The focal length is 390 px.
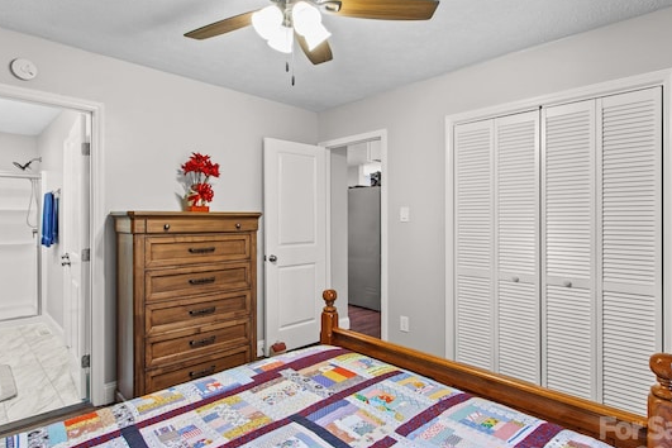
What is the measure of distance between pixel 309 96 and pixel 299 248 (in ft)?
4.80

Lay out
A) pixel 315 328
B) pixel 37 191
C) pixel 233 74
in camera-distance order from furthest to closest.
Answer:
pixel 37 191 → pixel 315 328 → pixel 233 74

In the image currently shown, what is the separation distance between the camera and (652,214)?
2.20m

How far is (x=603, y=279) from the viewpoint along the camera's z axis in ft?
7.78

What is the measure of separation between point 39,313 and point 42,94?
370 cm

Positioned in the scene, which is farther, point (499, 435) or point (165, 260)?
point (165, 260)

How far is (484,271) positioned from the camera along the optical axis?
2.89 metres

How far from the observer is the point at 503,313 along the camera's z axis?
2.81 meters

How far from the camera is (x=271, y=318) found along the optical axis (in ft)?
11.7

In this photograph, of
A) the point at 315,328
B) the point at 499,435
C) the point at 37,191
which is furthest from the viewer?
the point at 37,191

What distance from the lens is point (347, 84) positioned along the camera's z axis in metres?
3.29

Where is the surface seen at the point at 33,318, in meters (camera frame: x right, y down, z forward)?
(-3.83, 1.19, 4.78)

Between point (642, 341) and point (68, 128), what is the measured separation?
470 cm

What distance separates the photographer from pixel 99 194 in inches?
105

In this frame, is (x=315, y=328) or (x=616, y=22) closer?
(x=616, y=22)

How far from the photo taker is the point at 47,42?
2.43 metres

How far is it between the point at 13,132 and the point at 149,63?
3.30 metres

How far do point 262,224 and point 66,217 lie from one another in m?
1.72

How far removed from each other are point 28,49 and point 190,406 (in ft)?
8.09

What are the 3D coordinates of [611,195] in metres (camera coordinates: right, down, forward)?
(1.63, -0.17, 2.33)

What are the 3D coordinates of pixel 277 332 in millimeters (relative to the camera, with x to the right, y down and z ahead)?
(-550, 1014, 3611)

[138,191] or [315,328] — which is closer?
[138,191]

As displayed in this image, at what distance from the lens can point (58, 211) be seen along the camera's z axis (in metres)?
4.05
